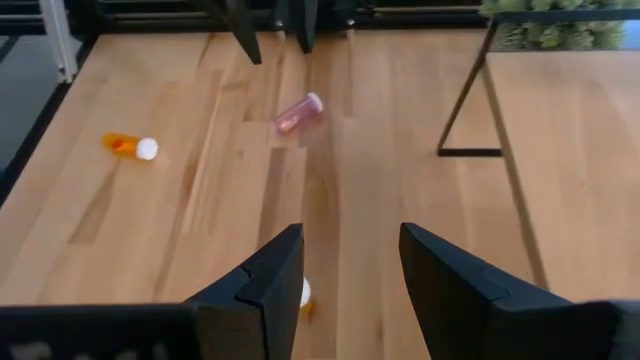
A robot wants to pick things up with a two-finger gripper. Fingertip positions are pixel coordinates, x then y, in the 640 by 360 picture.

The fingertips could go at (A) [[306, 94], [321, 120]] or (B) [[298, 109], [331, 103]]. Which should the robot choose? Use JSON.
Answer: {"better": "A", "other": "finger_hits_object"}

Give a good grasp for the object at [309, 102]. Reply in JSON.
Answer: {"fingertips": [[315, 126], [318, 90]]}

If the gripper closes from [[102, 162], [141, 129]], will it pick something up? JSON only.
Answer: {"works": true}

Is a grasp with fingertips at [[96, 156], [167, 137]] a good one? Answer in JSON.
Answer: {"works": false, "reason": "slips"}

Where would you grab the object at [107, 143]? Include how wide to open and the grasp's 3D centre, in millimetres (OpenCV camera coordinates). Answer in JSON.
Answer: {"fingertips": [[101, 144], [163, 152]], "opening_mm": 87, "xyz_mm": [-244, -40, 404]}

